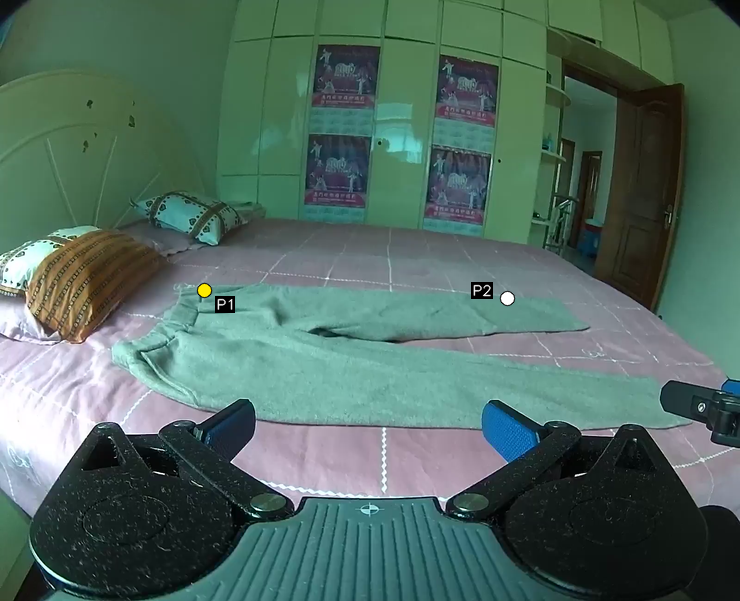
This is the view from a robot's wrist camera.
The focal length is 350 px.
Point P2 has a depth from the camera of 0.809 meters.
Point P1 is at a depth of 0.664 meters.
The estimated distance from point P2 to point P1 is 0.698 meters.
